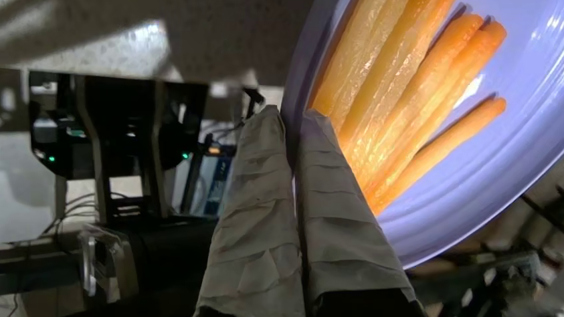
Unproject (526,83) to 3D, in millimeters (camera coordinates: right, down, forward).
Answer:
(126, -39, 233)

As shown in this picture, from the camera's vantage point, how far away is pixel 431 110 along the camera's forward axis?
0.19 metres

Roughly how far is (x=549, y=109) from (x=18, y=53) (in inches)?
10.00

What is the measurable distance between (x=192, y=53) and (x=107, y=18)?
36 millimetres

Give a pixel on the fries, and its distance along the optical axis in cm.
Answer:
[406, 70], 17.1 cm

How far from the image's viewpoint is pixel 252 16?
0.18 meters

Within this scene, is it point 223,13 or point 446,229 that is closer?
point 223,13

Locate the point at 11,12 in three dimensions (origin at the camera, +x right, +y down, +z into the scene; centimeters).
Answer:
(-9.1, -4.9, 13.7)

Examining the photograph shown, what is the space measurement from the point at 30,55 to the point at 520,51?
220 millimetres

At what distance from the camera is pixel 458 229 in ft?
0.81

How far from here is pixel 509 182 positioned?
24.8cm

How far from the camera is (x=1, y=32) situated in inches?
5.44

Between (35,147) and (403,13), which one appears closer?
(403,13)

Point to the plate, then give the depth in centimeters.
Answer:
[552, 70], 23.2 centimeters

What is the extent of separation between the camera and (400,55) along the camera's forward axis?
16.5cm

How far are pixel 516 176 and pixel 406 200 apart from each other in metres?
0.07

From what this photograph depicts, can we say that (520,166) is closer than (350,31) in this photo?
No

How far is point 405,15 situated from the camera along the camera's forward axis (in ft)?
0.53

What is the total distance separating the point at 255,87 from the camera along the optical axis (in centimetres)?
19.7
